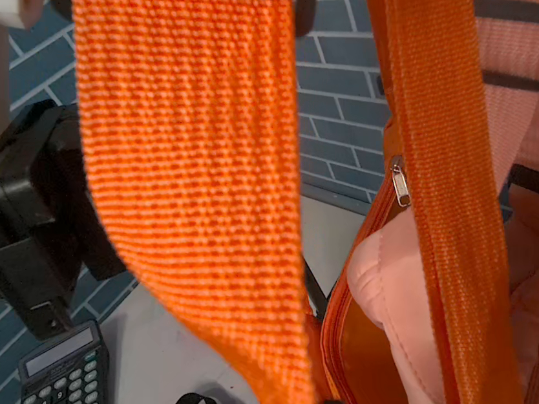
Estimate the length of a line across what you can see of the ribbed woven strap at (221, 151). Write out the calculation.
Actual size ≈ 3.2 cm
Edge pixels: (84, 158), (297, 148)
Size in the image = √((297 − 84)² + (158 − 148)²) = 213 px
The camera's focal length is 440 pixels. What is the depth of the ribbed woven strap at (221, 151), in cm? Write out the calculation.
Distance from the camera = focal length × actual size ÷ size in the image = 440 × 3.2 ÷ 213 = 6.6 cm
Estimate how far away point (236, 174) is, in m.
0.065
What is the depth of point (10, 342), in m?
0.624
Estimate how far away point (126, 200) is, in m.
0.065
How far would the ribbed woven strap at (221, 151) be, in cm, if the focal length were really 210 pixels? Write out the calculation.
Distance from the camera = focal length × actual size ÷ size in the image = 210 × 3.2 ÷ 213 = 3.2 cm
